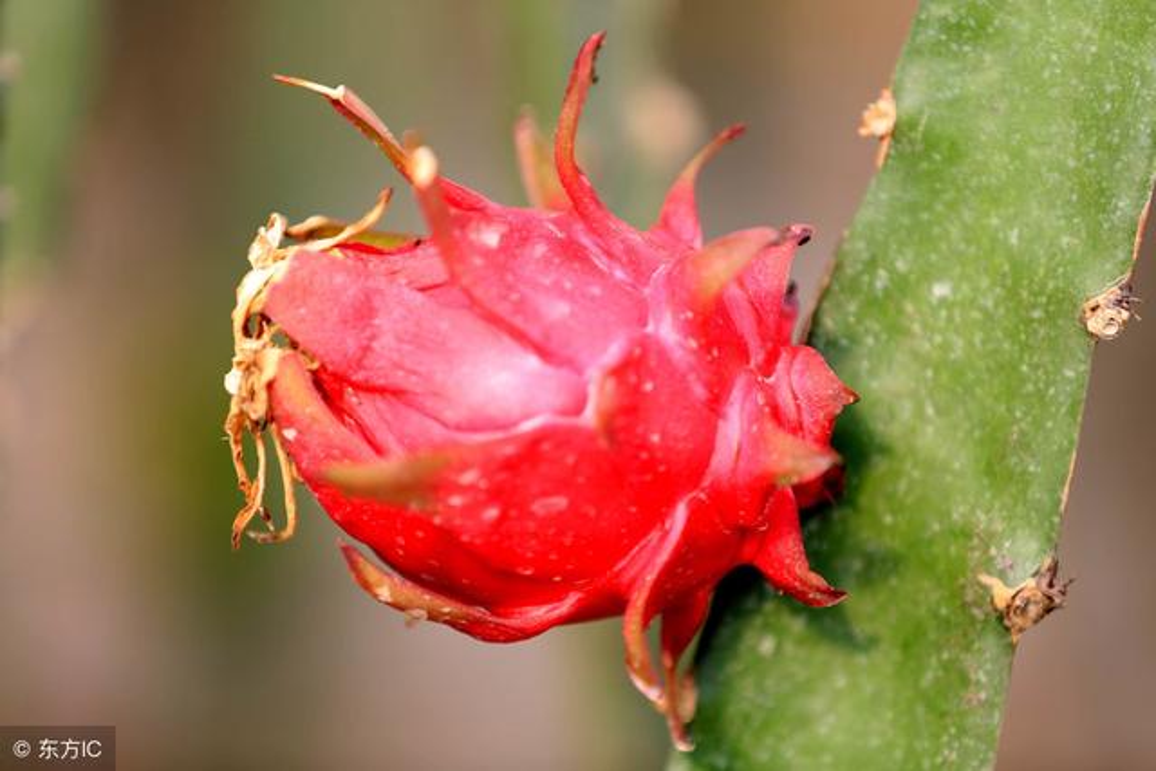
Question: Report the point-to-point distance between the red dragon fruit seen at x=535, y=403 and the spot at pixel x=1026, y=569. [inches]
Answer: 5.1

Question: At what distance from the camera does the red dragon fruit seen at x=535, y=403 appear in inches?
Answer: 15.9

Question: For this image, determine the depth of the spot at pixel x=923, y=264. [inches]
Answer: 19.0

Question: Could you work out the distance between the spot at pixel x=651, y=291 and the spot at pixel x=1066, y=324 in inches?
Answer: 4.0

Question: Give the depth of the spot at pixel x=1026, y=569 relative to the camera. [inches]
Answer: 18.6

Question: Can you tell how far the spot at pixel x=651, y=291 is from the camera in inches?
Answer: 16.7

